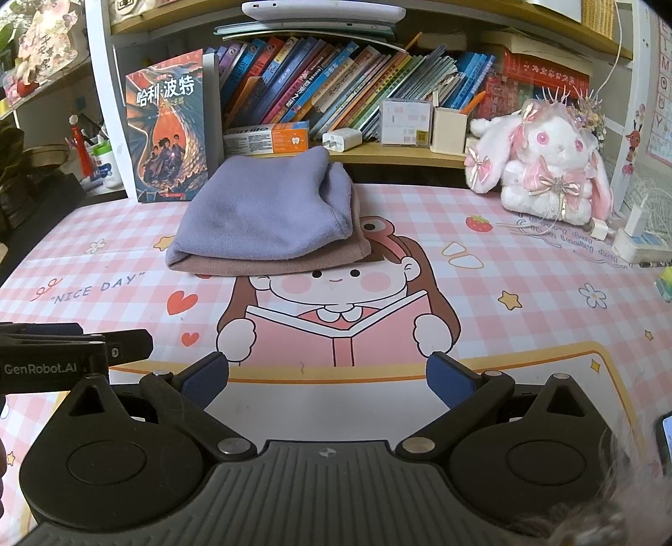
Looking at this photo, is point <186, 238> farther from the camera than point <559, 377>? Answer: yes
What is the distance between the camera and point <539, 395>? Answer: 6.5 cm
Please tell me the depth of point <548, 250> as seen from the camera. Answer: 32.3 cm
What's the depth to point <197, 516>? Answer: 3.6 cm
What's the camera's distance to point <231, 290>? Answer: 29.3 cm
